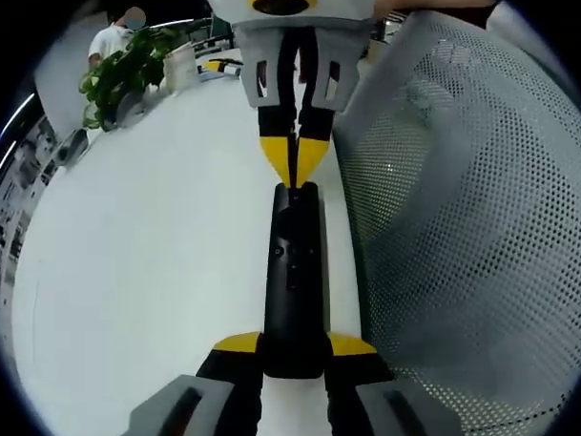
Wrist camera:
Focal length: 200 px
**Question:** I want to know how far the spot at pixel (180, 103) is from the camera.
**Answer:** It's 37.2 centimetres away.

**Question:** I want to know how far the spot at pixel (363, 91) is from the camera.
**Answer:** It's 20.1 centimetres away.

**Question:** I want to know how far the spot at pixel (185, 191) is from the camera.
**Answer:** It's 19.8 centimetres away.

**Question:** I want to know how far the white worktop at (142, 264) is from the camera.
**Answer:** It's 15.1 centimetres away.

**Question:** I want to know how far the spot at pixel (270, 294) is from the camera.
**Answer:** It's 12.4 centimetres away.

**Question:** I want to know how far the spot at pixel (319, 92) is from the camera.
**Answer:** It's 11.3 centimetres away.

